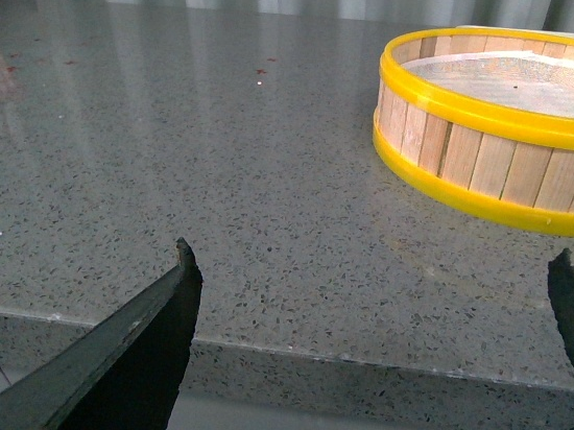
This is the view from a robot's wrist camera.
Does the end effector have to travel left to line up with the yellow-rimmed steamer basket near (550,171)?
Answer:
nope
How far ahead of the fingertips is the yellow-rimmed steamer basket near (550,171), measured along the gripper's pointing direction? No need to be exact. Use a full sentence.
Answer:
The yellow-rimmed steamer basket near (550,171) lies ahead of the gripper tips, along the gripper axis, by 4 inches.
